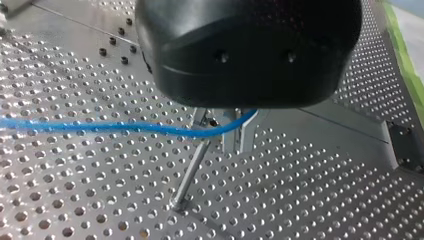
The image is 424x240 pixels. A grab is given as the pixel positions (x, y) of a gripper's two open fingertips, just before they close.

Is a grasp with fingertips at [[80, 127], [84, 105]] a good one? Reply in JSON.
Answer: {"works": false, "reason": "finger_hits_object"}

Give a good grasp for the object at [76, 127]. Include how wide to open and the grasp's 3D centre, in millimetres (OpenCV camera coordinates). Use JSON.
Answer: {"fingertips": [[94, 141], [98, 118]], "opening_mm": 32, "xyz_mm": [-129, 0, 331]}

